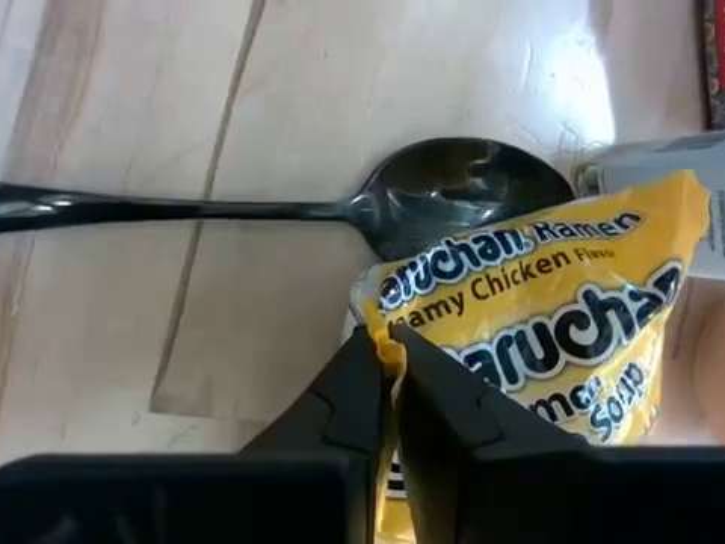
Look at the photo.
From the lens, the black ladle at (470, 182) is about 14.9cm away.
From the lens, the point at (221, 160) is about 12.9cm away.
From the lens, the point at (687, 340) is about 24.0cm away.
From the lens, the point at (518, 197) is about 15.3cm away.
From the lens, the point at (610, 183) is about 17.9cm away.
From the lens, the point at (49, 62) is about 10.8cm away.
